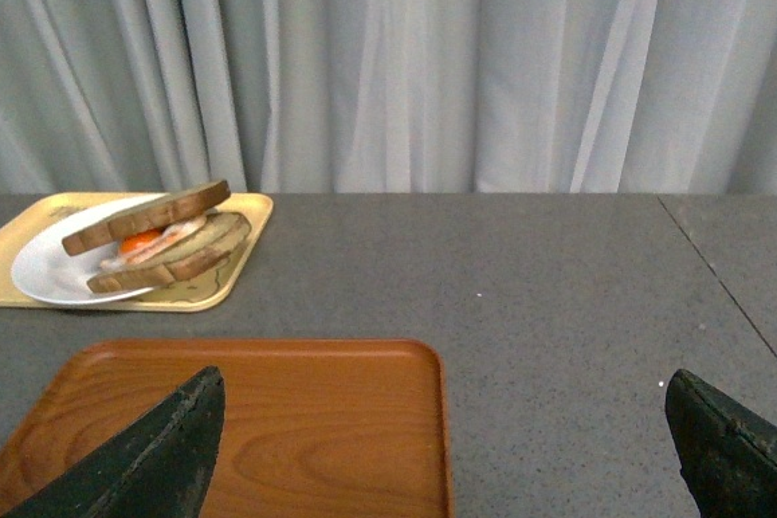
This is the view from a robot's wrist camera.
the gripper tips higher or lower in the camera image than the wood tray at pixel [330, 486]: higher
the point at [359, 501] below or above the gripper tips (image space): below
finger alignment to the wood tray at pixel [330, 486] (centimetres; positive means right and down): [-5.5, 23.0]
